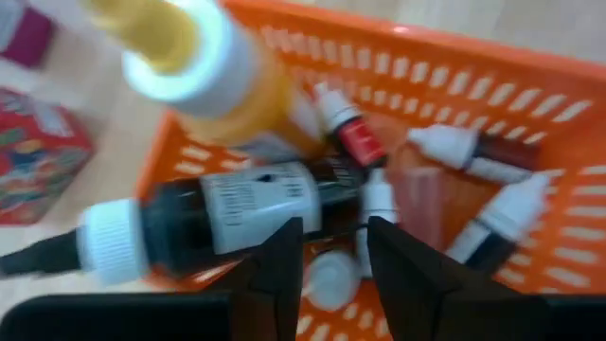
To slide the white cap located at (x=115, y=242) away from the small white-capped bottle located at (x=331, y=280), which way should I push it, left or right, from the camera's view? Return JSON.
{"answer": "left"}
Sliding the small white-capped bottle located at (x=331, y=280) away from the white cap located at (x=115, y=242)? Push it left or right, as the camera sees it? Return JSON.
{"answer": "right"}
